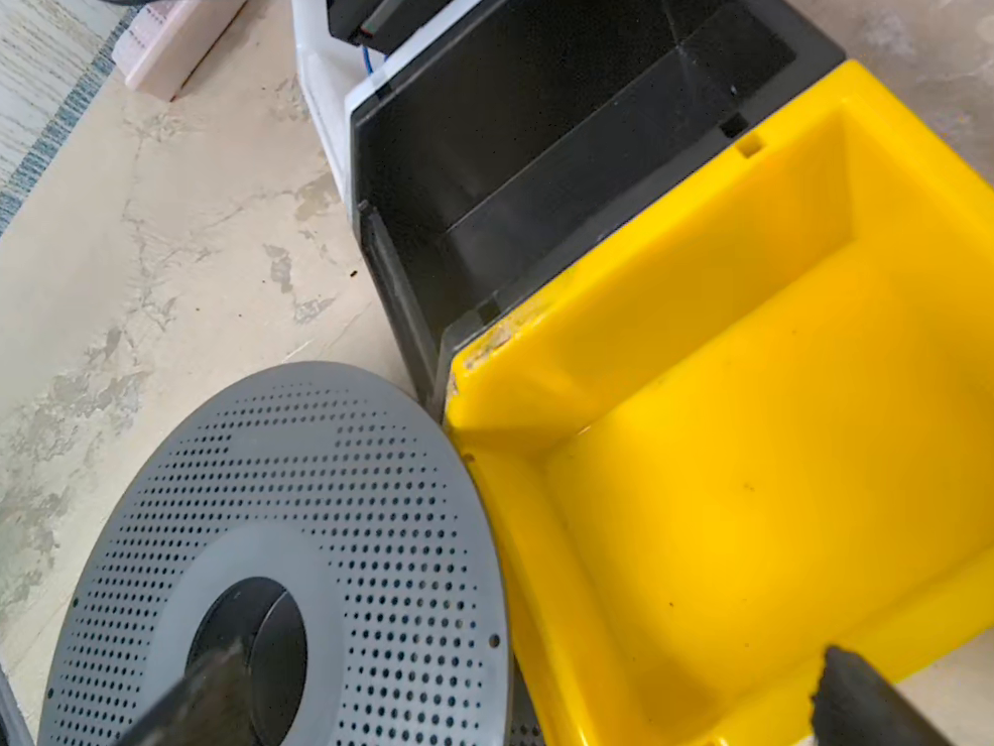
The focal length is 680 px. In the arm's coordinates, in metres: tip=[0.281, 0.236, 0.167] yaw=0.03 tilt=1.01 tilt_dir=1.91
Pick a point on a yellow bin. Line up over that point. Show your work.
Yellow bin: at (820, 423)
Going straight down, the gripper lands at: (728, 687)
Gap right in the image ≈ 0.040 m
Gap up in the image ≈ 0.074 m
Image right, in the arm's axes = (cos(yaw), sin(yaw)) = (cos(0.03), sin(0.03)) = (1.000, 0.030)
Image up, in the arm's axes = (-sin(yaw), cos(yaw)) = (-0.030, 1.000)
Move = gap right × image right + gap up × image up = 0.040 × (1.000, 0.030) + 0.074 × (-0.030, 1.000) = (0.038, 0.075) m
Target = tip + move = (0.281, 0.236) + (0.038, 0.075) = (0.319, 0.311) m
Length of the move = √(0.038² + 0.075²) = 0.084 m
Lined up before moving (within 0.02 m)? 0.084 ≥ 0.02, so no
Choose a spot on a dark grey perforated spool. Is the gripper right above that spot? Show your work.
Dark grey perforated spool: at (309, 486)
Going straight down, the gripper lands at: (728, 687)
Gap right in the image ≈ -0.123 m
Gap up in the image ≈ 0.059 m
Image right, in the arm's axes = (cos(yaw), sin(yaw)) = (cos(0.03), sin(0.03)) = (1.000, 0.030)
Image up, in the arm's axes = (-sin(yaw), cos(yaw)) = (-0.030, 1.000)
Move = gap right × image right + gap up × image up = -0.123 × (1.000, 0.030) + 0.059 × (-0.030, 1.000) = (-0.125, 0.055) m
Target = tip + move = (0.281, 0.236) + (-0.125, 0.055) = (0.156, 0.291) m
Length of the move = √((-0.125)² + 0.055²) = 0.137 m
Lined up (within 0.02 m)? 0.137 ≥ 0.02, so no
